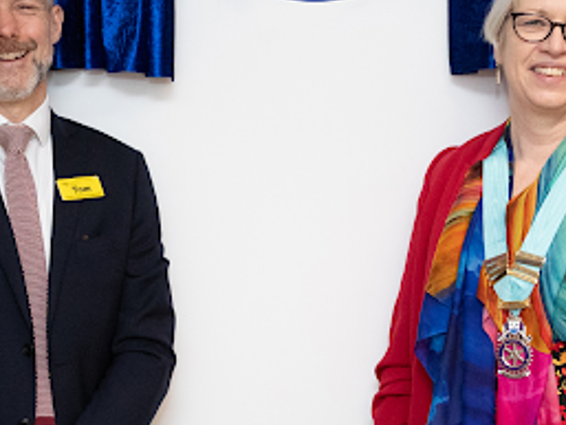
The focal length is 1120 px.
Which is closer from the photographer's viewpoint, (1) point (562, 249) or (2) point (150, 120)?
(1) point (562, 249)

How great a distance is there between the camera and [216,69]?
261 centimetres

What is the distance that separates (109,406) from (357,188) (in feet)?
2.58

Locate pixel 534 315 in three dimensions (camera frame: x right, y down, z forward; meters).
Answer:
(0.46, 0.19, 2.02)

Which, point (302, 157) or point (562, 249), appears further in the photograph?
point (302, 157)

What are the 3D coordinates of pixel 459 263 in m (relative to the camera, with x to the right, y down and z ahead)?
(0.34, 0.10, 2.12)

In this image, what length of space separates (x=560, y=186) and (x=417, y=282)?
1.26 feet

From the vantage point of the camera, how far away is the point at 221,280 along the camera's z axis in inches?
103

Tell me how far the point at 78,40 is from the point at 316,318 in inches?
32.9

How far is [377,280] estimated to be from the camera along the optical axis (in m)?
2.60

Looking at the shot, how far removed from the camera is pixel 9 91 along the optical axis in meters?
2.26

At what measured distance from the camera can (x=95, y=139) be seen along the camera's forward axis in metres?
2.40

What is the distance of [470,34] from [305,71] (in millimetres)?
387

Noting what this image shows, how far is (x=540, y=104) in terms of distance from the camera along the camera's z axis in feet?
6.86

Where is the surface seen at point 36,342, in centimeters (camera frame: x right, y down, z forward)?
(-49, 26, 222)

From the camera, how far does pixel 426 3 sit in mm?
2577

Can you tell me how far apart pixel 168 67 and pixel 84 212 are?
1.47 ft

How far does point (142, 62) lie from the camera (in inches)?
99.6

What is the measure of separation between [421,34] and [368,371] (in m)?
0.79

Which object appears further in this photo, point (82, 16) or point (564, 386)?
point (82, 16)

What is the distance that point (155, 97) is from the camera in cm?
261
